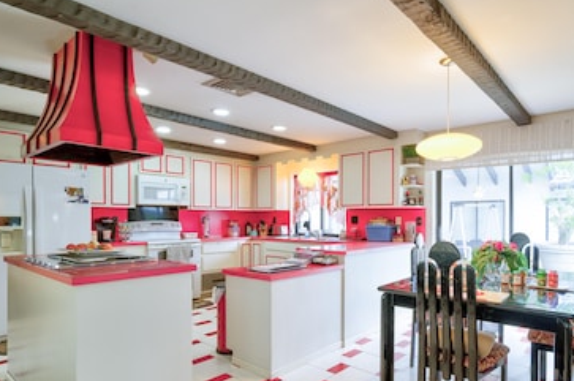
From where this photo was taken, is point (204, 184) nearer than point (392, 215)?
No

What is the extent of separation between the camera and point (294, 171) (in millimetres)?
6820

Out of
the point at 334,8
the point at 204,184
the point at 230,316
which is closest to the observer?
the point at 334,8

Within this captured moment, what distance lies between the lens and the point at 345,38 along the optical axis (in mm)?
2509

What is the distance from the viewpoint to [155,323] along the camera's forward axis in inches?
87.9

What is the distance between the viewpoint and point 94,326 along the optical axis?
2.01 m

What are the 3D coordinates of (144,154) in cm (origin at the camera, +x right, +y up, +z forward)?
(-95, 23, 272)

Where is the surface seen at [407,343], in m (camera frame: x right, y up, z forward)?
(1.20, -1.53, 3.41)

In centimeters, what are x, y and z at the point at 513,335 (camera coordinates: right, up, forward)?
(241, -155, 353)

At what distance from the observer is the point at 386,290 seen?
2358 millimetres

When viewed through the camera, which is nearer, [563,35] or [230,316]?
[563,35]

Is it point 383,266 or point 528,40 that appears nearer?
point 528,40

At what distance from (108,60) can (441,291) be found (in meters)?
2.55

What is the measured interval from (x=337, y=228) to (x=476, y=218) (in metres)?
2.26

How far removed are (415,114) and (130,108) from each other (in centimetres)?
299

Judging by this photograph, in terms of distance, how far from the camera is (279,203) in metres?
6.85

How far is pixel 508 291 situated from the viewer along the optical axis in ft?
7.36

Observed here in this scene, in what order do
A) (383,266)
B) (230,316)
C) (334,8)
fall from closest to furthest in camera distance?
(334,8) → (230,316) → (383,266)

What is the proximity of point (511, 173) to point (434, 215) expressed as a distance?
1.10 metres

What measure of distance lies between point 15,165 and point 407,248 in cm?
437

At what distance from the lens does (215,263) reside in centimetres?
604

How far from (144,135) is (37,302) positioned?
1245 mm

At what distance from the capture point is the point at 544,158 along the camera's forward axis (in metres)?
3.86
